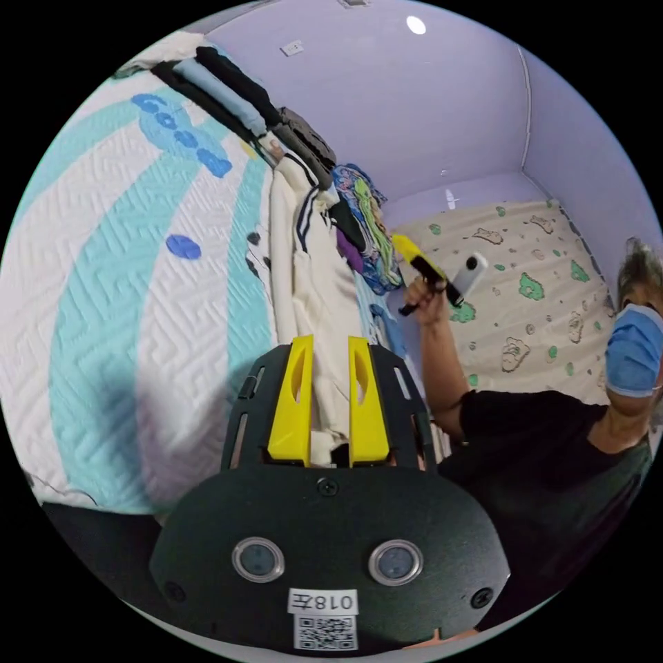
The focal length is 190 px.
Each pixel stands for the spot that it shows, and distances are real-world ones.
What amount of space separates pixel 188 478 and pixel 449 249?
184.3cm

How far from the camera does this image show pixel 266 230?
12.56 inches

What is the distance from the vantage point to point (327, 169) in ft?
1.642

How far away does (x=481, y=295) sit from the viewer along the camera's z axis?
1.191 m

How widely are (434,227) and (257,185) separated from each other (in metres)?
1.661

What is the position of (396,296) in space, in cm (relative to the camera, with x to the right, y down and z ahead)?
(52.3, -34.6, 157.9)

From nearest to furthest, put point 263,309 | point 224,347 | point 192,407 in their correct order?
point 192,407 → point 224,347 → point 263,309

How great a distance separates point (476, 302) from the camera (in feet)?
3.947

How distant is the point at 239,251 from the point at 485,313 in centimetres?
154.9

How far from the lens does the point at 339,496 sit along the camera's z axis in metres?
0.045

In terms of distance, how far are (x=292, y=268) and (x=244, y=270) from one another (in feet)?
0.314

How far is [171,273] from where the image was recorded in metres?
0.130

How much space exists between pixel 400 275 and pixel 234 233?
4.921 ft

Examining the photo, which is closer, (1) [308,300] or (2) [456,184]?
(1) [308,300]

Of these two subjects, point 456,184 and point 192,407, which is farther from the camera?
point 456,184

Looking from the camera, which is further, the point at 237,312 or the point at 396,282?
the point at 396,282

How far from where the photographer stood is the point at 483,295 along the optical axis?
3.887ft

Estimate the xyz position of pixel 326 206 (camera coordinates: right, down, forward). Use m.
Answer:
(-0.029, -0.479, 0.616)

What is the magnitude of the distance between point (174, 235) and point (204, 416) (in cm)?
17.6

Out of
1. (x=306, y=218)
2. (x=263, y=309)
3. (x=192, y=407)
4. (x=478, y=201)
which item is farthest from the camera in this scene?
(x=478, y=201)

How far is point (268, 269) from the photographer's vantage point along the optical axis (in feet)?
0.966

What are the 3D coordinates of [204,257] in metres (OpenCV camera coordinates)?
(-0.140, -0.086, 0.172)

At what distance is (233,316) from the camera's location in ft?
0.623
